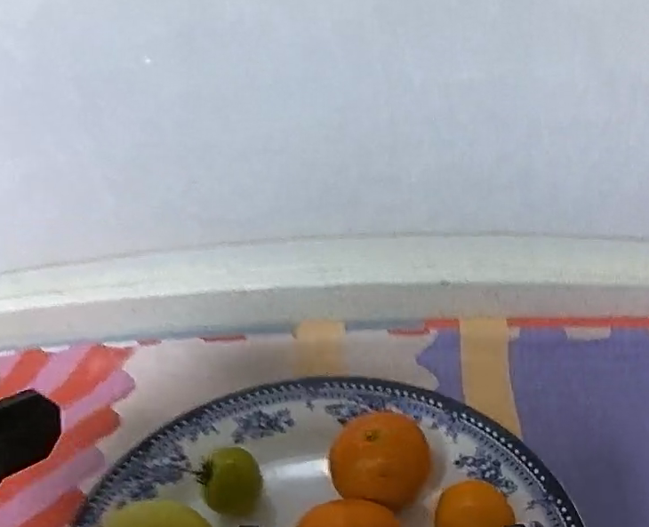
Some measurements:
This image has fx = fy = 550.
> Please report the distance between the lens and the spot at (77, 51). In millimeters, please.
About 243 millimeters.
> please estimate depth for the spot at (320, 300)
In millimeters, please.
I'd say 291 millimeters.
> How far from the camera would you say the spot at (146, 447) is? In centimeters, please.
Close to 23.8 centimeters.
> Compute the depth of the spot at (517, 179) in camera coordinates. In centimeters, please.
Approximately 25.9 centimeters.
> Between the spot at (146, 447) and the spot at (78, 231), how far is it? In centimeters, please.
Approximately 13.7 centimeters.
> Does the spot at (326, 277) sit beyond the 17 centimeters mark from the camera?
Yes.
